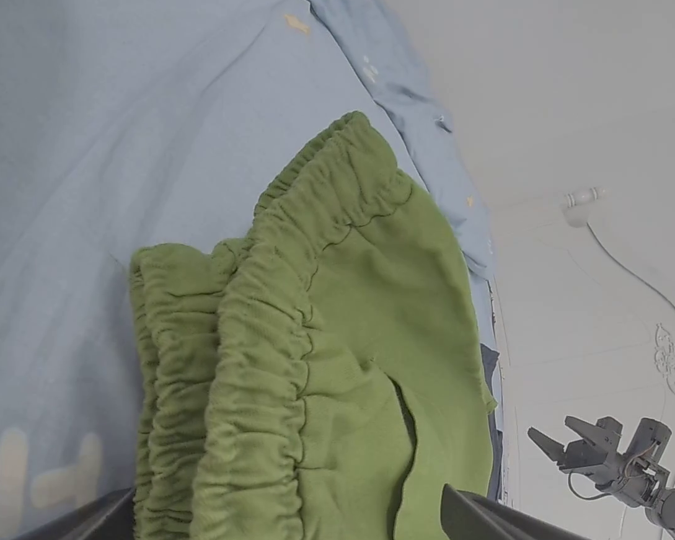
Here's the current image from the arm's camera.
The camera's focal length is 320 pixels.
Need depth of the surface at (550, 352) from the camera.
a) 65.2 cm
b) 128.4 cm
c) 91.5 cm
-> c
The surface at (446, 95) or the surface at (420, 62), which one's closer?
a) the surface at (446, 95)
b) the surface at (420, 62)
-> b
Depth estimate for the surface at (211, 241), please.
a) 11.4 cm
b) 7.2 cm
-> a
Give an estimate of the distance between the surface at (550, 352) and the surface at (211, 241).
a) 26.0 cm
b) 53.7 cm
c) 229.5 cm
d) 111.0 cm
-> d
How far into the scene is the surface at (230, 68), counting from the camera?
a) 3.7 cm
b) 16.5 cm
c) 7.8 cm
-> b
